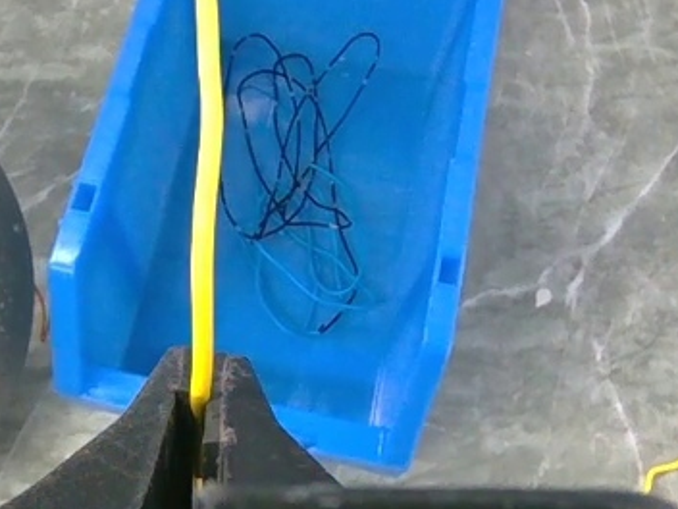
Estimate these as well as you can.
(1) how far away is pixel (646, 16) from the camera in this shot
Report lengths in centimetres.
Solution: approx. 50.9 cm
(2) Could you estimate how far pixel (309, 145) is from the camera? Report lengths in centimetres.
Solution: approx. 45.2 cm
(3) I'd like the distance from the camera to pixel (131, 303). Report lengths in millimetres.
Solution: approx. 393 mm
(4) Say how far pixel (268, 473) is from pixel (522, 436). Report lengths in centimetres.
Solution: approx. 34.3 cm
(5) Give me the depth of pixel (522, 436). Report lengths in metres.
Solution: approx. 0.411 m
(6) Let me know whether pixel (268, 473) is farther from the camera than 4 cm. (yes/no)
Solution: yes
